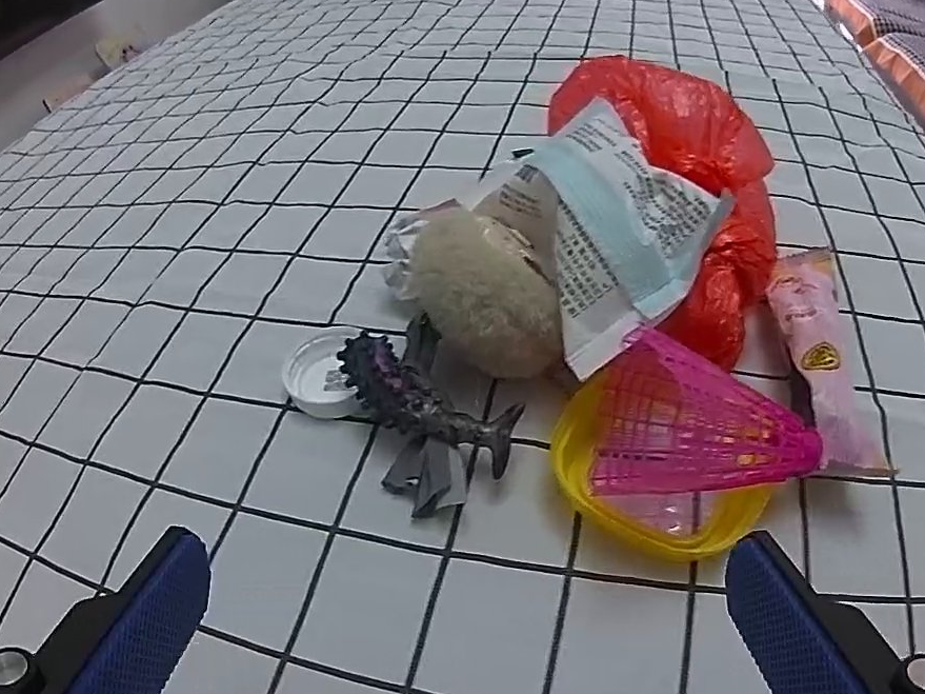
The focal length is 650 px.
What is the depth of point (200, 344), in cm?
27.7
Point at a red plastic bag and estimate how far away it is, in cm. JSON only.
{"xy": [687, 125], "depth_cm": 23.8}
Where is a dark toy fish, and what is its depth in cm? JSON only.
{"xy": [395, 392], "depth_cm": 21.7}
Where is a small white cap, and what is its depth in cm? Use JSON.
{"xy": [313, 377], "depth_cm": 25.5}
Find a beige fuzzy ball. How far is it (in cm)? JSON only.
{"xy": [482, 288], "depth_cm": 20.4}
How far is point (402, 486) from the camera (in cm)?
21.1
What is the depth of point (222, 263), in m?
0.32
